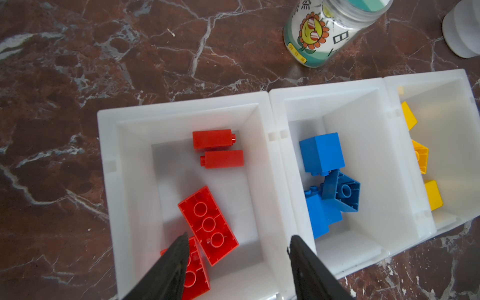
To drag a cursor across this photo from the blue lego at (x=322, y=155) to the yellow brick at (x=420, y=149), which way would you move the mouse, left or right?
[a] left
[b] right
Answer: b
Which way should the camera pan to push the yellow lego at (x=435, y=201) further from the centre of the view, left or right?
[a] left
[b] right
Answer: a
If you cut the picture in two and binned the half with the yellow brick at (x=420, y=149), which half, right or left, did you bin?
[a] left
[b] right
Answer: b
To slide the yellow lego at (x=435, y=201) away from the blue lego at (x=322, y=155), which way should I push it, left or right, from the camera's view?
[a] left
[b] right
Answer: b
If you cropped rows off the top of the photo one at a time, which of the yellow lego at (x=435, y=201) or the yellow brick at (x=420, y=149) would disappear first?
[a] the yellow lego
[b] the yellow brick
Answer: b
